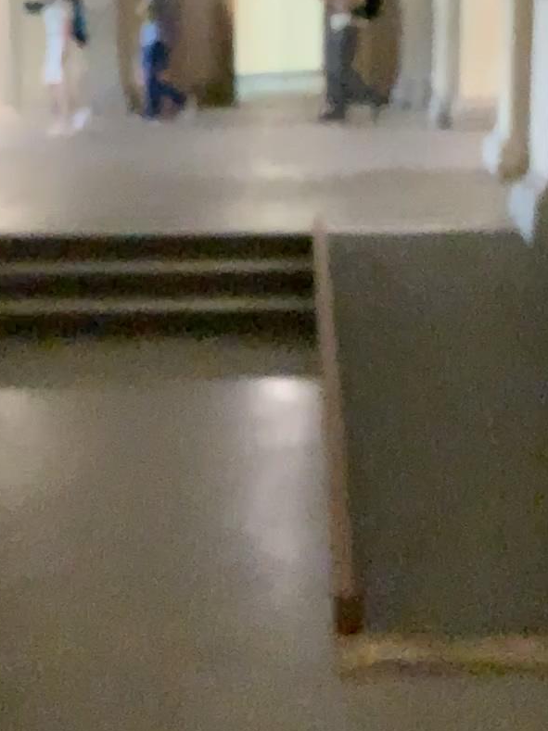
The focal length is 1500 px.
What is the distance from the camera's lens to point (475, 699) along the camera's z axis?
3382 millimetres

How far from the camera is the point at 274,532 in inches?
175

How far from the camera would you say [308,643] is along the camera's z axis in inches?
145

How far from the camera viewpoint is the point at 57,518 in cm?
456
